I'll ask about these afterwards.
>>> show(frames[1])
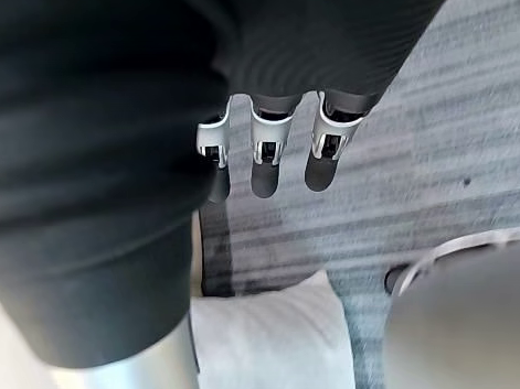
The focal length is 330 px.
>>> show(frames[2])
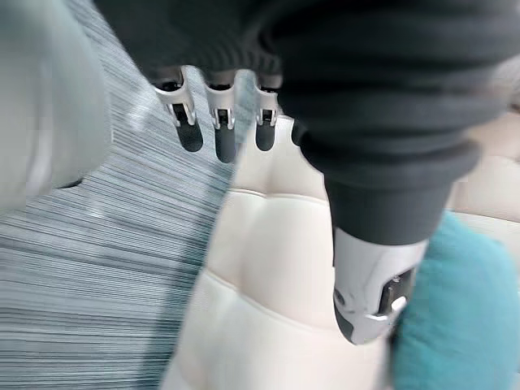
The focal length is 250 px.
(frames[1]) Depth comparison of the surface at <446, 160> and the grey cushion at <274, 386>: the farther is the surface at <446, 160>.
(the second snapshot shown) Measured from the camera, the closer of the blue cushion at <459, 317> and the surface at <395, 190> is the surface at <395, 190>.
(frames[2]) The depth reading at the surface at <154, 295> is 0.58 metres.
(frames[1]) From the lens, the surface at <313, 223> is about 0.60 metres away.
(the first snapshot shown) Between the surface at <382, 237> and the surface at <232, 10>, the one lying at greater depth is the surface at <382, 237>.
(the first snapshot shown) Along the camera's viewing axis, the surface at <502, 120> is 0.53 metres out.
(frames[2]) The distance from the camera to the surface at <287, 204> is 0.38 metres.
